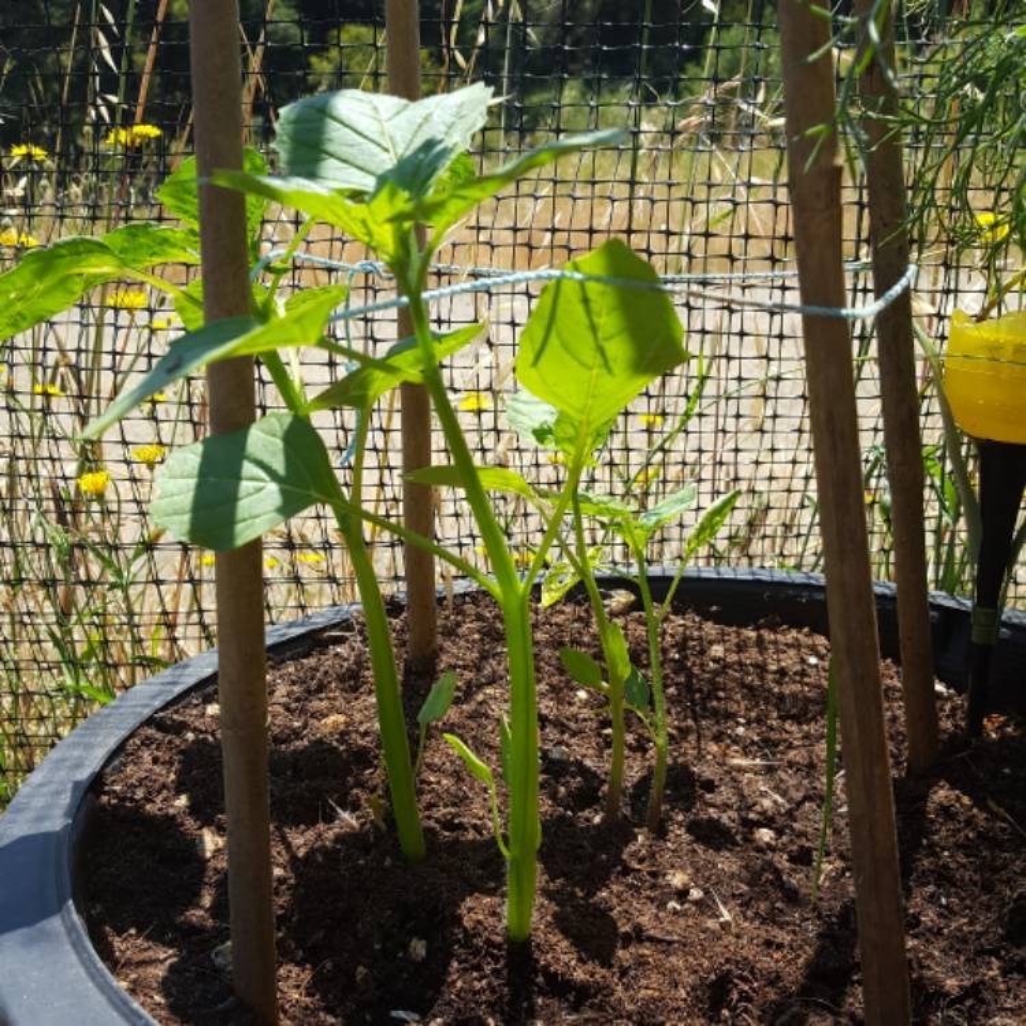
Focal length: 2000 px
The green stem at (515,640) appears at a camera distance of 89.8 centimetres.
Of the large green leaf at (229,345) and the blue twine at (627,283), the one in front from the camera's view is the large green leaf.
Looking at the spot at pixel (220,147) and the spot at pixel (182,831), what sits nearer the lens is the spot at pixel (220,147).
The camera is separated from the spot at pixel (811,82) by 81.4 centimetres.
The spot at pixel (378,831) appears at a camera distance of 107.0 centimetres.
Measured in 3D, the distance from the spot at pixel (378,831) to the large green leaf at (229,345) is 40.9 centimetres.
